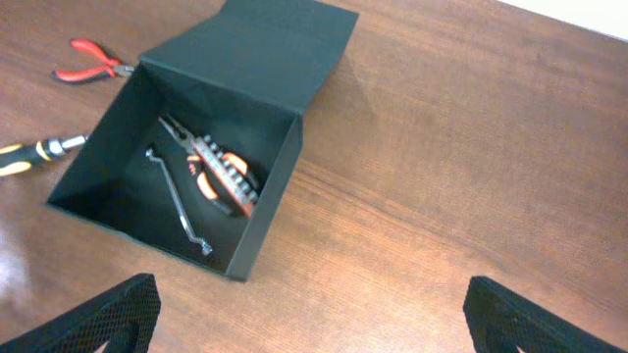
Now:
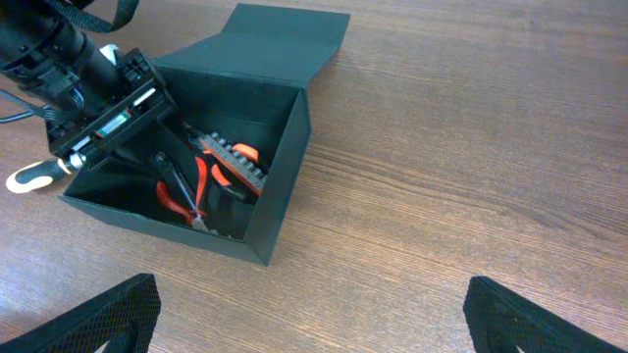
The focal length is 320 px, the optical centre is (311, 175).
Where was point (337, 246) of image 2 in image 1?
[313, 269]
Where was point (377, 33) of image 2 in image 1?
[383, 42]
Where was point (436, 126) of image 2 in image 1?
[424, 158]
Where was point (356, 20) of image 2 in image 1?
[364, 21]
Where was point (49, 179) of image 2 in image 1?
[27, 165]
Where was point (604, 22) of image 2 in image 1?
[606, 66]
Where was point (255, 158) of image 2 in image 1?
[244, 171]
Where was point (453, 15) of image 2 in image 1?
[463, 32]
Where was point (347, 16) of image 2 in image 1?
[356, 15]
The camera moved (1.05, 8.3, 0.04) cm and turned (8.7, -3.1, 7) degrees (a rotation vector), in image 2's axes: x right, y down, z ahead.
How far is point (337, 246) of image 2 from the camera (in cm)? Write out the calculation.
Same point in image 1: (313, 269)
Lens distortion: small
With the camera's turn undone = (313, 269) rotated by (-8.7, 3.1, -7) degrees = (346, 323)
Disparity in y = 323 - 246 = 77 px
Pixels from centre = 323 - 175 = 148 px
Depth = (focal length * move down - pixels from centre * move ahead) / disparity = (320 * 8.3 - 148 * 0.04) / 77 = (2656 - 5.92) / 77 = 2650.08 / 77 = 34.4 cm
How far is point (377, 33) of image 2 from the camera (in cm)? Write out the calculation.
Same point in image 1: (383, 42)
Lens distortion: small
With the camera's turn undone = (383, 42) rotated by (-8.7, 3.1, -7) degrees = (384, 86)
Disparity in y = 86 - 33 = 53 px
Pixels from centre = 86 - 175 = -89 px
Depth = (focal length * move down - pixels from centre * move ahead) / disparity = (320 * 8.3 - (-89) * 0.04) / 53 = (2656 - (-3.56)) / 53 = 2659.56 / 53 = 50.2 cm
